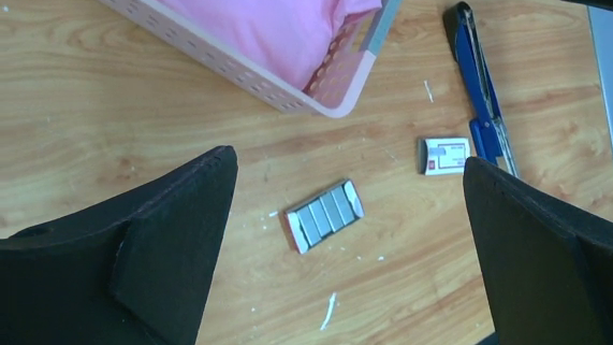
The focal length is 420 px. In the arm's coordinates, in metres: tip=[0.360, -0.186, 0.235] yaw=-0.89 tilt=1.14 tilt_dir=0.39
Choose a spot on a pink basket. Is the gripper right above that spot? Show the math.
Pink basket: at (333, 90)
Where the gripper would land: (206, 174)
Offset right in the picture ≈ 0.079 m
Offset up in the picture ≈ 0.067 m
Picture right, in the arm's axes = (cos(yaw), sin(yaw)) = (cos(-0.89), sin(-0.89)) = (0.629, -0.777)
Picture up, in the arm's axes = (-sin(yaw), cos(yaw)) = (0.777, 0.629)
Move = offset right × picture right + offset up × picture up = 0.079 × (0.629, -0.777) + 0.067 × (0.777, 0.629) = (0.102, -0.019) m
New position = tip + move = (0.360, -0.186) + (0.102, -0.019) = (0.462, -0.205) m
Distance to move = √(0.102² + (-0.019)²) = 0.104 m
Lined up (within 0.02 m)? 0.104 ≥ 0.02, so no
